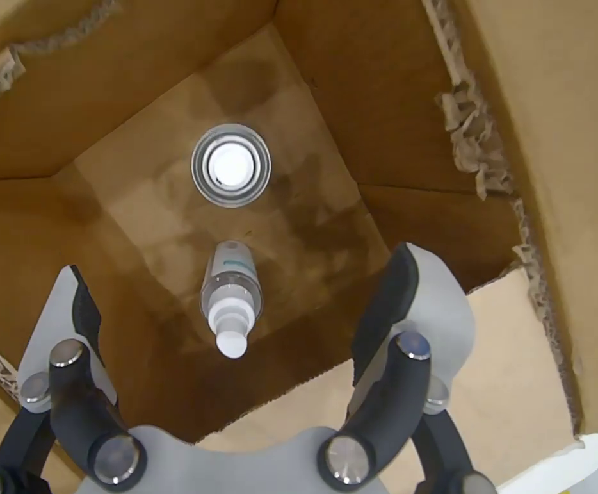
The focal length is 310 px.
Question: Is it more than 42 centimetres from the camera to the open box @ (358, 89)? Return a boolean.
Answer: False

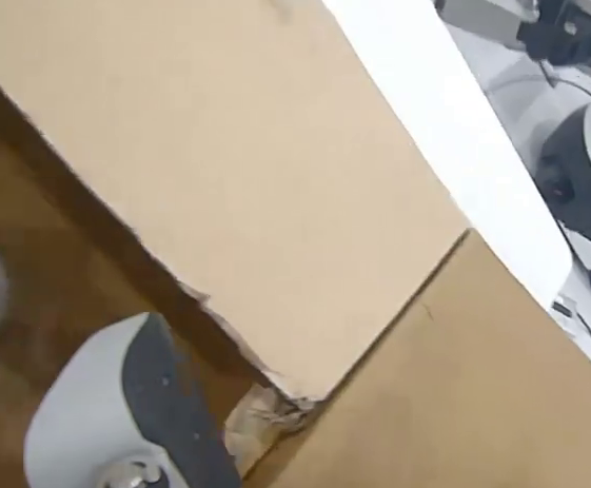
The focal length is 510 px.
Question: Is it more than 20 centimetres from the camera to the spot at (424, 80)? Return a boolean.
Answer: True

